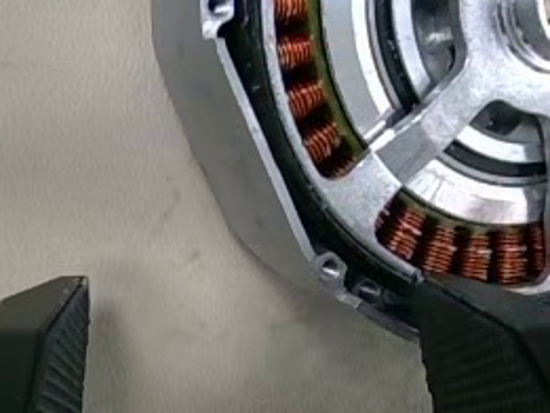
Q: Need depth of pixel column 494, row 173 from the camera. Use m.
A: 0.120
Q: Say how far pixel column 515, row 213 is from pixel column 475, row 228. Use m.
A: 0.006
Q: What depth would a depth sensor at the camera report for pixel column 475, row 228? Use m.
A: 0.120
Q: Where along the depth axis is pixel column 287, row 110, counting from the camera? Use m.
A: 0.104
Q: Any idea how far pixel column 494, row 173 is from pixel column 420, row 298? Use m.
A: 0.022
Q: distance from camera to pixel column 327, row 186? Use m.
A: 0.106
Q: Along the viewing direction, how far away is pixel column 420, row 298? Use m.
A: 0.110
